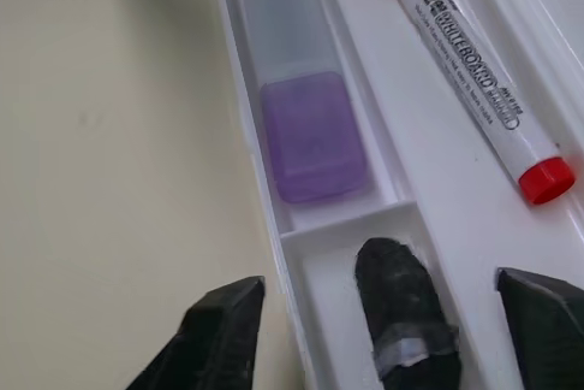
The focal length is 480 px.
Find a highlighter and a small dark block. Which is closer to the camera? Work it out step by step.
Highlighter: pixel (302, 114), depth ≈ 13.8 cm
Small dark block: pixel (406, 323), depth ≈ 10.7 cm
Comparison: 10.7 < 13.8
Answer: small dark block
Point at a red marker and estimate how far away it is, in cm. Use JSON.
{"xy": [471, 74], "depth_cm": 14.4}
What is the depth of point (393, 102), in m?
0.151
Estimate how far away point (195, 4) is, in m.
0.177
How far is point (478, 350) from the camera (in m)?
0.120
